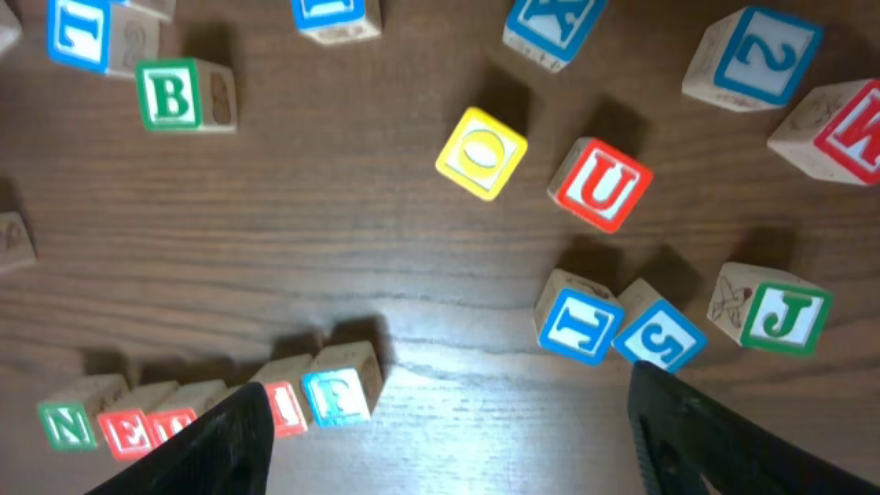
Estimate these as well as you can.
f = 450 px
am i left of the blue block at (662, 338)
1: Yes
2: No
1

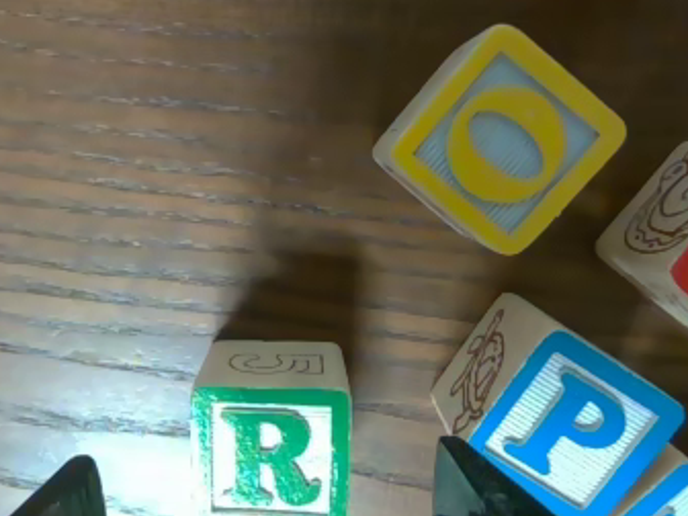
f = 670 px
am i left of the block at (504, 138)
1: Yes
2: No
1

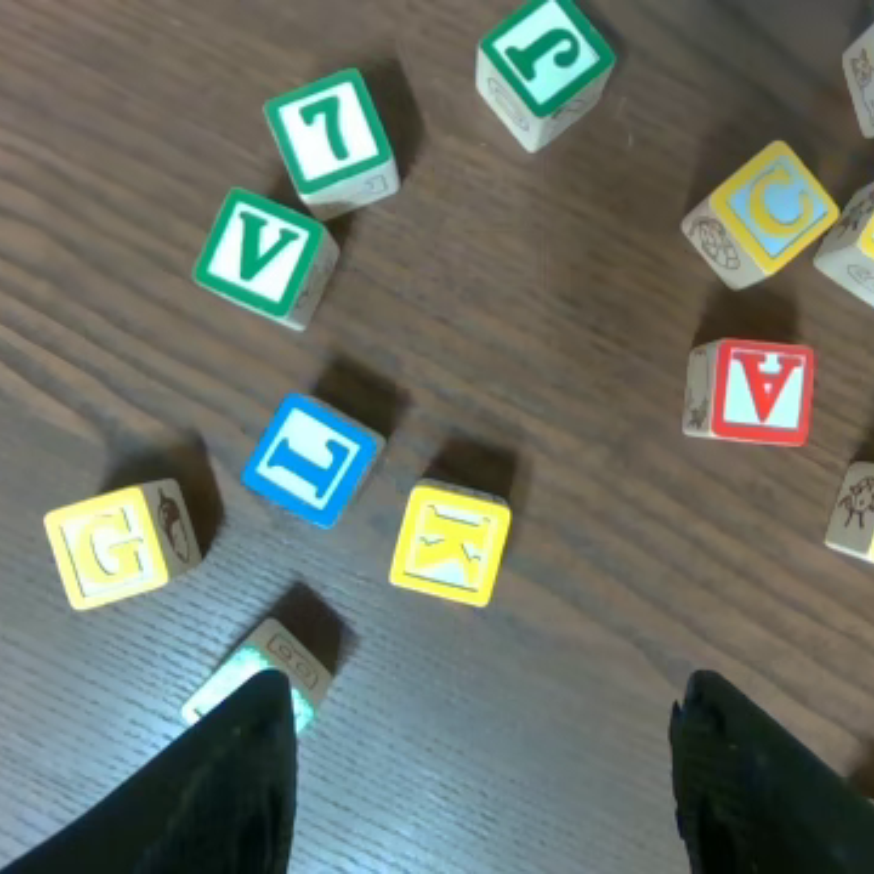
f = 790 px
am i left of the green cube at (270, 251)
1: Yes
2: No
2

